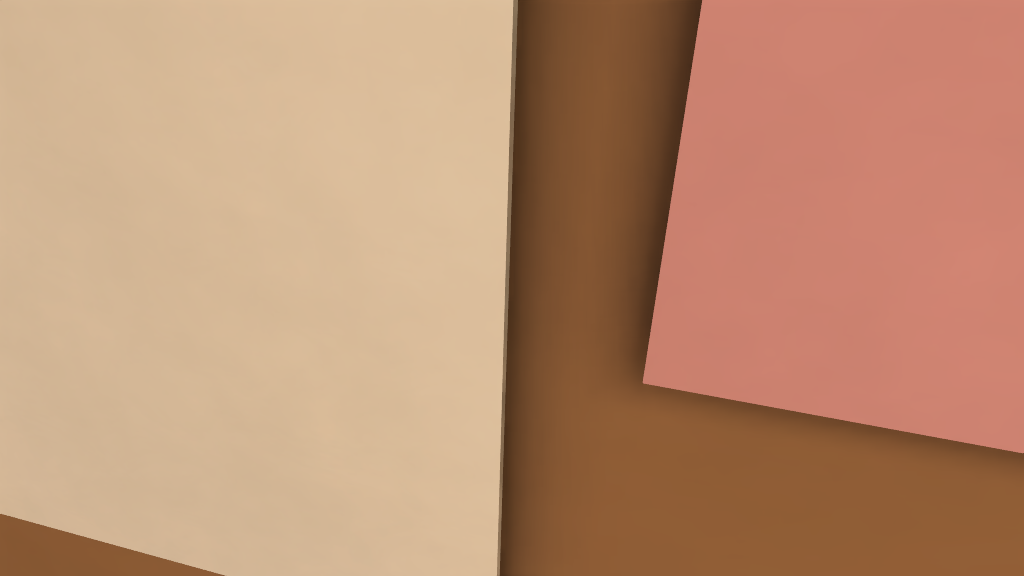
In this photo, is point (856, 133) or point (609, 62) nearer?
point (856, 133)

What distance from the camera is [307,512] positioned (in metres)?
0.262

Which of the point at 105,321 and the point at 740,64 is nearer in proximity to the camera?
the point at 740,64

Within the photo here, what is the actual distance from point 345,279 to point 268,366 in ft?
0.162

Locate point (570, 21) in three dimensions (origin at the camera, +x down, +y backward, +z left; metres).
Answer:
(-0.065, -0.172, -0.014)

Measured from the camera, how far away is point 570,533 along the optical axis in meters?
0.259

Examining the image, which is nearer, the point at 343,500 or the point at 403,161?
the point at 403,161

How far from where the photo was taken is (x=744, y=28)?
144 mm

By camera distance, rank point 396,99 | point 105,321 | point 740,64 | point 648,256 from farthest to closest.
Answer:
point 105,321
point 648,256
point 396,99
point 740,64

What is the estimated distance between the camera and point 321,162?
0.611 feet

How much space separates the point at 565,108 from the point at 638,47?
0.024 meters

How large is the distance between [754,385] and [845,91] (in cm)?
7.7

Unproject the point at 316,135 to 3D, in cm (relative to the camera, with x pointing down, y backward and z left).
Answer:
(-4.0, -18.3, 5.1)

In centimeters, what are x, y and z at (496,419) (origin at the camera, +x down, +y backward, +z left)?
(4.0, -21.4, 0.5)

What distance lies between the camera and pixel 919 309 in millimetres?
163

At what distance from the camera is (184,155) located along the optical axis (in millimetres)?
197

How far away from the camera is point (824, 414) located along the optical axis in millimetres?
183

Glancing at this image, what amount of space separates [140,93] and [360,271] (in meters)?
0.076

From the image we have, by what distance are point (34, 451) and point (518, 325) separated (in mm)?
219

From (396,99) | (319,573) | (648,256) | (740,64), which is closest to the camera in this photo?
(740,64)

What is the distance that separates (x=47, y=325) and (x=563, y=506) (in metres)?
0.194

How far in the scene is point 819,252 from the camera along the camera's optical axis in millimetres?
163

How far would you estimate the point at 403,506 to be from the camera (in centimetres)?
24.6
